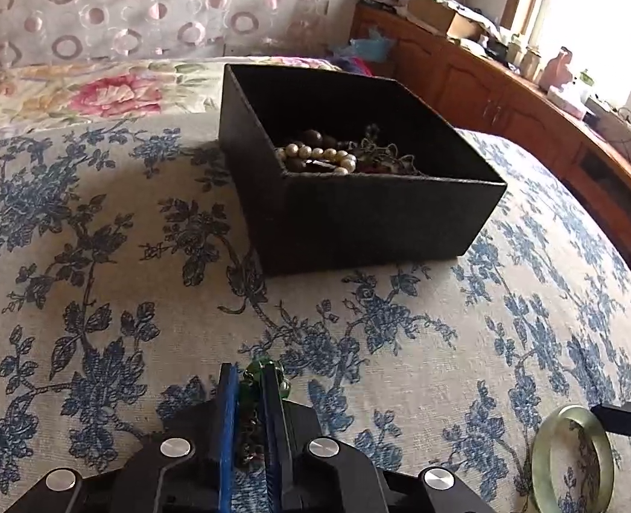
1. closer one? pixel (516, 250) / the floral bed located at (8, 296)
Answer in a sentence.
The nearer one is the floral bed located at (8, 296).
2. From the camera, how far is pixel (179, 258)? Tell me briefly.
Somewhere near 6in.
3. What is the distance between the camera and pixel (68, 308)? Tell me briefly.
Approximately 5in.
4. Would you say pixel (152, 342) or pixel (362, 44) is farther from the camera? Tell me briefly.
Pixel (362, 44), I'd say.
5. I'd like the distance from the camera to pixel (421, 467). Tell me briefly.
Roughly 5in from the viewpoint.
